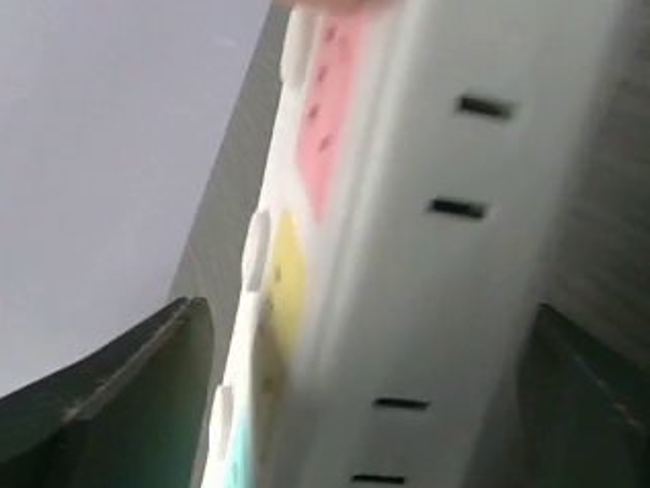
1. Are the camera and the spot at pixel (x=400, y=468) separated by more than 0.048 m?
yes
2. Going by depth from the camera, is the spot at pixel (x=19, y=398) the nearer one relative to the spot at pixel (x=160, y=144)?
yes
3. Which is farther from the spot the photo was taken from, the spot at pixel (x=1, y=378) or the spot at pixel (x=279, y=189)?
Comparing how far the spot at pixel (x=1, y=378) and the spot at pixel (x=279, y=189) are from the camera, the farther is the spot at pixel (x=1, y=378).
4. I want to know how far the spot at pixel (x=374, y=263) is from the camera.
The depth of the spot at pixel (x=374, y=263) is 0.098 m.
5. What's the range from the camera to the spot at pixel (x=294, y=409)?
The scene depth at the spot at pixel (x=294, y=409) is 0.109 m.
